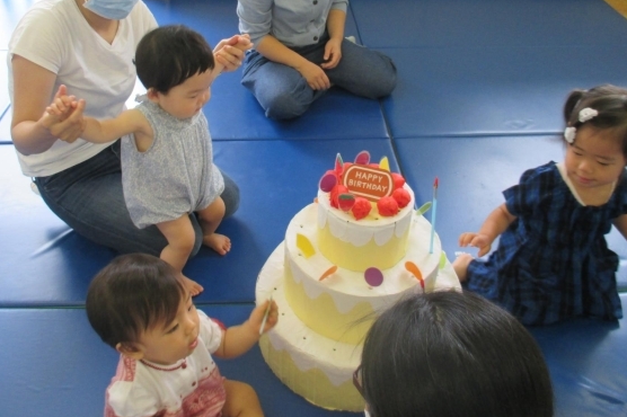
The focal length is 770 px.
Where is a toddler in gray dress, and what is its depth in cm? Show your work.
Position in the image: (167, 144)
Edge pixels: (156, 29), (190, 293)
Size in pixels = sqrt((190 - 156)^2 + (293 - 29)^2) = 266 px
Real size: about 62.3 cm
Depth = focal length * real size / size in pixels = 770 * 62.3 / 266 = 180.3 cm
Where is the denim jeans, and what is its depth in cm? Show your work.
Position in the image: (106, 205)
Edge pixels: (38, 187), (230, 214)
Size in pixels = sqrt((230 - 38)^2 + (214 - 187)^2) = 194 px
Real size: about 50.1 cm
Depth = focal length * real size / size in pixels = 770 * 50.1 / 194 = 198.9 cm
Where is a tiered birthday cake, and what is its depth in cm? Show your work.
Position in the image: (344, 276)
Edge pixels: (294, 389), (391, 172)
Size in pixels = sqrt((391 - 294)^2 + (389 - 172)^2) = 238 px
Real size: about 51.4 cm
Depth = focal length * real size / size in pixels = 770 * 51.4 / 238 = 166.3 cm
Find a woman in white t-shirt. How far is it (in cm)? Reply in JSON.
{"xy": [93, 74], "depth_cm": 196.6}
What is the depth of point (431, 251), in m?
1.73
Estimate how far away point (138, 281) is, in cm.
141.1
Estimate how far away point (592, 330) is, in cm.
187.7
